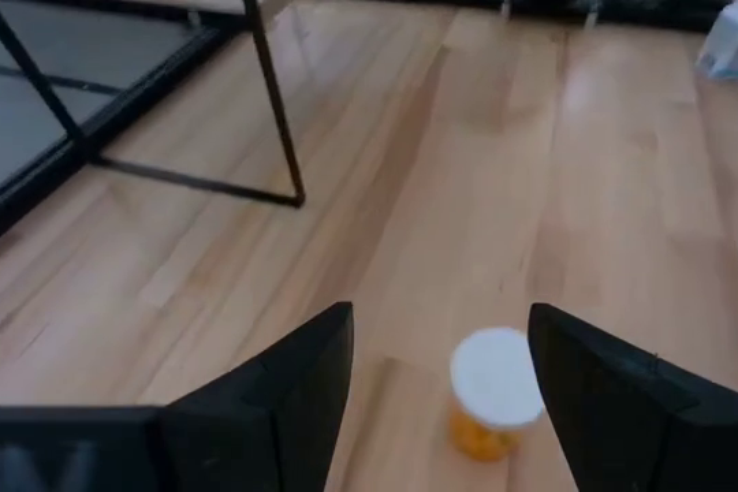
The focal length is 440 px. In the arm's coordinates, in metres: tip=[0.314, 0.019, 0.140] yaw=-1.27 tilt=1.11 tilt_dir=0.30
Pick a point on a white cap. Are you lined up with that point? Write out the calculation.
White cap: pixel (495, 384)
Going straight down, the gripper lands: below the picture
Error right in the picture ≈ 0.026 m
Error up in the picture ≈ 0.026 m
Picture right, in the arm's axes = (cos(yaw), sin(yaw)) = (cos(-1.27), sin(-1.27)) = (0.296, -0.955)
Picture up, in the arm's axes = (-sin(yaw), cos(yaw)) = (0.955, 0.296)
Move = error right · picture right + error up · picture up = 0.026 · (0.296, -0.955) + 0.026 · (0.955, 0.296) = (0.033, -0.017) m
New position = tip + move = (0.314, 0.019) + (0.033, -0.017) = (0.347, 0.002) m
Distance to move = √(0.033² + (-0.017)²) = 0.037 m
Lined up (within 0.02 m)? 0.037 ≥ 0.02, so no
